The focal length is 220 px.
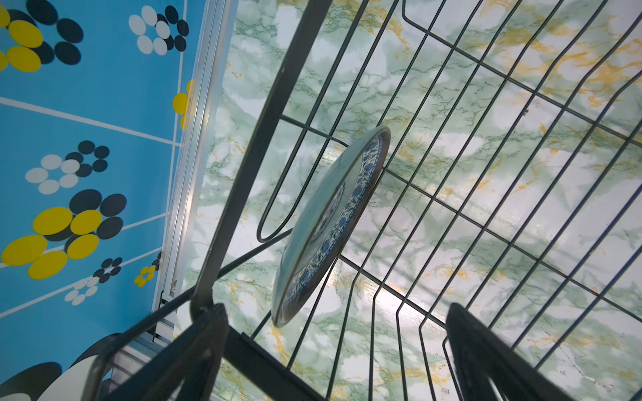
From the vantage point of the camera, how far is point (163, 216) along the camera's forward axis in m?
0.354

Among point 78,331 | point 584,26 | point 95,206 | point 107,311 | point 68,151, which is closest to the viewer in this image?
point 584,26

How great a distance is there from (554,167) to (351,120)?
19.9cm

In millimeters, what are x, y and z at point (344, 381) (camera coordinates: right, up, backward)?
(11, -229, -282)

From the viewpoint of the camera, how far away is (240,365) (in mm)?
118

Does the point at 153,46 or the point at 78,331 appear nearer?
the point at 153,46

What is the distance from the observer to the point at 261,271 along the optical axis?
0.946 ft

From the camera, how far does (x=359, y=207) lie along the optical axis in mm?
246

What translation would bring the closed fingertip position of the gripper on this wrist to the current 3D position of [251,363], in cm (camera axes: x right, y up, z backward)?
(-4.4, -3.8, -2.6)

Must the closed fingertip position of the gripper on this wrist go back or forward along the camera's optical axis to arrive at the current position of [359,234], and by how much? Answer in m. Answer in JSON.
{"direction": "forward", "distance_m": 0.162}

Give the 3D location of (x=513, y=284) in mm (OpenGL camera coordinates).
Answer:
(182, -95, -231)

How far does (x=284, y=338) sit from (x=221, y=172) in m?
0.217

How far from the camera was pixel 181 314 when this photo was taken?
1.057 feet

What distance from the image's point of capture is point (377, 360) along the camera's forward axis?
27.0cm

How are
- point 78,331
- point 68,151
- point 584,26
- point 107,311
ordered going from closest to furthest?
point 584,26 < point 68,151 < point 78,331 < point 107,311

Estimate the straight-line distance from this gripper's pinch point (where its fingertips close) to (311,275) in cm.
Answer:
12.0

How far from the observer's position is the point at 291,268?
104 millimetres

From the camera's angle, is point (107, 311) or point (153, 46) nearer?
point (153, 46)

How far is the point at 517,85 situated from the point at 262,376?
29.1 cm

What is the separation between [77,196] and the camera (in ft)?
0.797

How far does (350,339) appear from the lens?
0.274 metres

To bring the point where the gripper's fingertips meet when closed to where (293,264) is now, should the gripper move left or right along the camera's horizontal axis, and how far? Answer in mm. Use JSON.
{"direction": "left", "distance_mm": 18}

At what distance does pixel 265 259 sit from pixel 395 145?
0.666ft

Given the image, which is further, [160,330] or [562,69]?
[160,330]

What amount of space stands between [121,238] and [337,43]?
0.363 m

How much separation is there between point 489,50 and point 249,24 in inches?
9.92

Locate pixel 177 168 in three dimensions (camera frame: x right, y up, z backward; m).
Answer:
(-0.246, 0.027, -0.349)
